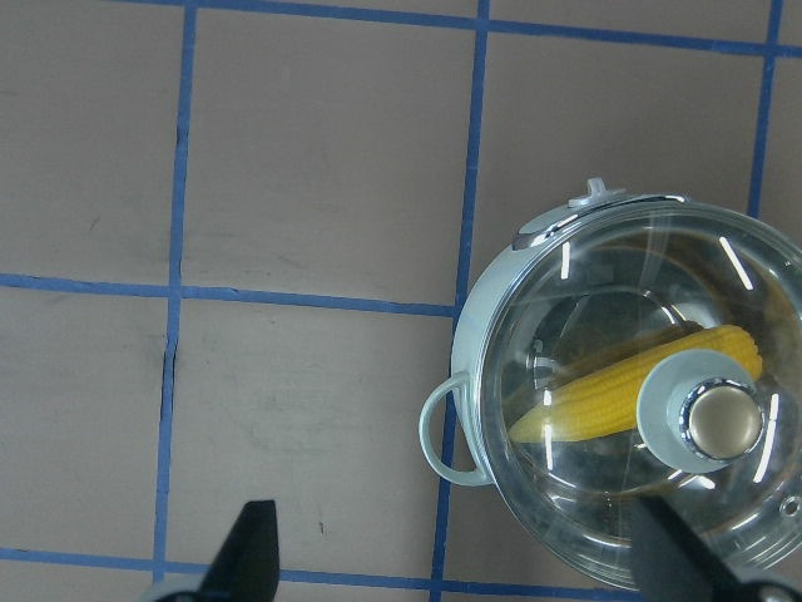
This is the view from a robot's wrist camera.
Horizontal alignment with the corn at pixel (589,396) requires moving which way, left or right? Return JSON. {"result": "right"}
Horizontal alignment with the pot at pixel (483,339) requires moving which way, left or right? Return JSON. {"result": "right"}
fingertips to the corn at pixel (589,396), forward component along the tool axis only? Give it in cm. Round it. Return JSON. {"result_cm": 25}
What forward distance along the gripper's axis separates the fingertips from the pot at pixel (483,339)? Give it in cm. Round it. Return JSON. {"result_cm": 20}
